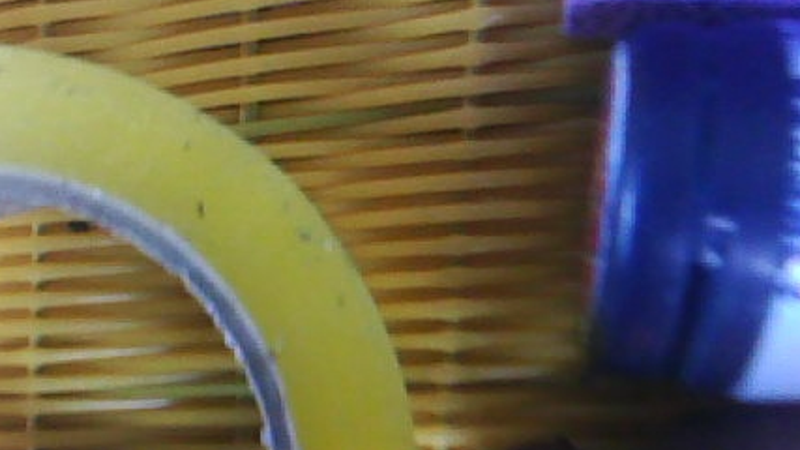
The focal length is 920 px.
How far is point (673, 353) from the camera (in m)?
0.121
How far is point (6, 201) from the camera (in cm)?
11.4
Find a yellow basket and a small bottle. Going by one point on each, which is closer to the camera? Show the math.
Yellow basket: pixel (366, 25), depth ≈ 15.7 cm
Small bottle: pixel (737, 269), depth ≈ 11.1 cm
Depths: 11.1 < 15.7
Answer: small bottle
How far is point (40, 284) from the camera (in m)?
0.172
